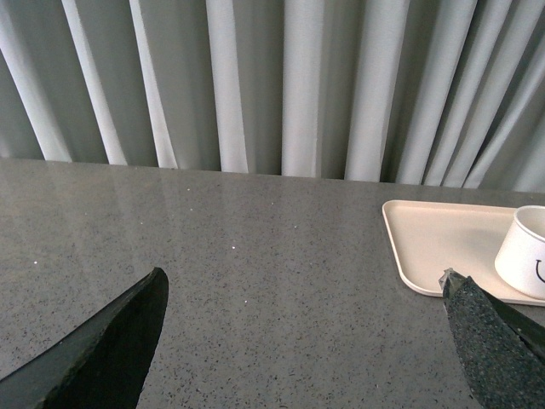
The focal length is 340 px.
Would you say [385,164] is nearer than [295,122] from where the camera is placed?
No

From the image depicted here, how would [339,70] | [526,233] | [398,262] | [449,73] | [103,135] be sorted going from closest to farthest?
[526,233] → [398,262] → [449,73] → [339,70] → [103,135]

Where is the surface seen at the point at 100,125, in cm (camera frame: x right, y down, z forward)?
(-34.7, -17.0, 68.5)

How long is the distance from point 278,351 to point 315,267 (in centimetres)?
13.9

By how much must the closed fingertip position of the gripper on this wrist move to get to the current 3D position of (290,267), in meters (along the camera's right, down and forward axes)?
(0.016, 0.057, 0.355)

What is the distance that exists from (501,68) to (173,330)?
1.989 feet

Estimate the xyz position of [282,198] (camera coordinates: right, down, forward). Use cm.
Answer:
(1.9, -2.0, 62.2)

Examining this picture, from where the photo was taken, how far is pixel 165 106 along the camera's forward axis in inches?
24.80

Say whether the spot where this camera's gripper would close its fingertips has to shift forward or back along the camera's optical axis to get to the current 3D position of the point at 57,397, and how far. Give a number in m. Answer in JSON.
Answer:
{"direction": "back", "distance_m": 0.045}

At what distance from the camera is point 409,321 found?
38.1 centimetres

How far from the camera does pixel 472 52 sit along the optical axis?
1.711 ft

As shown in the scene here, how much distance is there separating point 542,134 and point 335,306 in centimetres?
53.7

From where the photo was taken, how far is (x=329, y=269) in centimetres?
45.6

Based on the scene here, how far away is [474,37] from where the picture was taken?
51.3 centimetres

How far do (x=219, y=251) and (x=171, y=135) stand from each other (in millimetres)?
299

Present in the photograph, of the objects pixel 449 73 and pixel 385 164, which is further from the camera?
pixel 385 164

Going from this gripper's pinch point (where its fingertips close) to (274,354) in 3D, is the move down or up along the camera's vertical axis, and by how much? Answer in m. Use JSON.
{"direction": "down", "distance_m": 0.125}

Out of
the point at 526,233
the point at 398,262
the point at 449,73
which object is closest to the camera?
the point at 526,233

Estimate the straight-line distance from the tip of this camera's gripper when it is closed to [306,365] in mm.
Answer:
269

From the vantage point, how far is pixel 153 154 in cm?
74.8

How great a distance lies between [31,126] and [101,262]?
475mm

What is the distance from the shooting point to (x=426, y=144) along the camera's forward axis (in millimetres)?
626

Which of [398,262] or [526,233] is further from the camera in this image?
[398,262]

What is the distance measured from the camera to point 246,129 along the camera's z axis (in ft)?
2.134

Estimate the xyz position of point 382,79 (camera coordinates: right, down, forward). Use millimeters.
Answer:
(185, -218, 566)

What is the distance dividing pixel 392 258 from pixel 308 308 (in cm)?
15.8

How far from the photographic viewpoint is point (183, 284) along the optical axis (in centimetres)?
42.9
